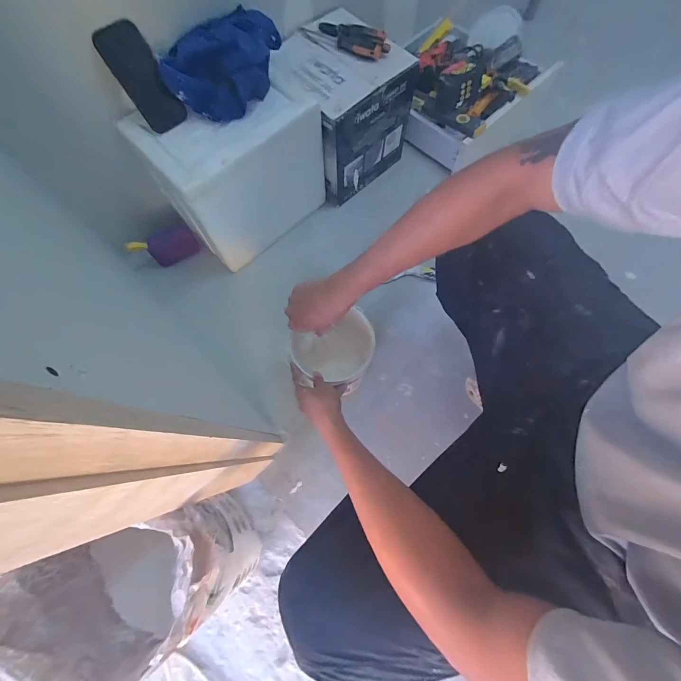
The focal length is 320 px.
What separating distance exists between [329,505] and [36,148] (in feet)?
3.291

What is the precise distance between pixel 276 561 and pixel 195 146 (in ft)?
3.014

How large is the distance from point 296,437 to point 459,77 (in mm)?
994

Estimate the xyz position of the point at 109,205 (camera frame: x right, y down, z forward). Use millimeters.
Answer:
(-590, -346, 817)

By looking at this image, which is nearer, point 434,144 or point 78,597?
point 78,597

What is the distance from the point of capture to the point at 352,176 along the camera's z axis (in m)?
0.900

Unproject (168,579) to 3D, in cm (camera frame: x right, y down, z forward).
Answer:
(-33.0, 45.8, 61.3)

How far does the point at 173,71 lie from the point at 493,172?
25.15 inches

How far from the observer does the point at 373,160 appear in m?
0.910

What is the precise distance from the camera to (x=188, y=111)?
2.217 ft

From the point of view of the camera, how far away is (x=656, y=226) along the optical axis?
27.6 cm

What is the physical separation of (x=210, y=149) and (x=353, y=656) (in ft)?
2.817

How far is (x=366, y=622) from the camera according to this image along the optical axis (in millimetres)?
358

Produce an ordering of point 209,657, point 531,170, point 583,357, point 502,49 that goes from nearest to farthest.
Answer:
point 531,170 < point 583,357 < point 209,657 < point 502,49

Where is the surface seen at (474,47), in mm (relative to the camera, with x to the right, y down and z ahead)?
(398, -869, 948)

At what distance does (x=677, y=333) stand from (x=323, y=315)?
38.7 centimetres

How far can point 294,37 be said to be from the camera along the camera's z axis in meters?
0.770

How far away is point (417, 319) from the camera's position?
0.856 meters

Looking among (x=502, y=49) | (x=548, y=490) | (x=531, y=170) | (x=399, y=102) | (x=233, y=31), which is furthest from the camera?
(x=502, y=49)

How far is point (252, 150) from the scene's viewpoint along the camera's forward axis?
68.5cm

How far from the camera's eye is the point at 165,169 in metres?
0.650

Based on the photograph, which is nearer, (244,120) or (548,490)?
(548,490)
